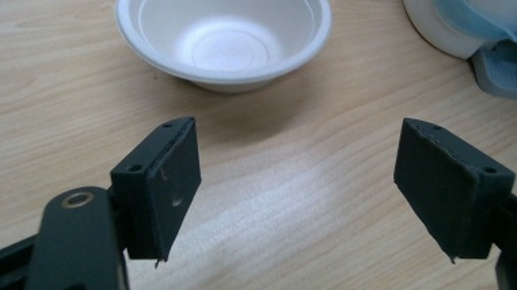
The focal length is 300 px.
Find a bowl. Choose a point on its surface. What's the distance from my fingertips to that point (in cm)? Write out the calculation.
Where the fingertips would meet: at (305, 146), depth ≈ 11.2 cm
Bowl: at (225, 31), depth ≈ 23.6 cm
Ahead = object depth − fingertip depth = 23.6 − 11.2 = 12.4 cm
Right of the fingertips ≈ -5.3 cm
Down from the fingertips ≈ -9.0 cm
Straight-line distance = √(ahead² + right² + down²) = √(12.4² + (-5.3)² + (-9.0)²) = 16.2 cm
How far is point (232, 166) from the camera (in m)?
0.176
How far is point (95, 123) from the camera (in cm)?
18.1
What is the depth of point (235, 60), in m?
0.221
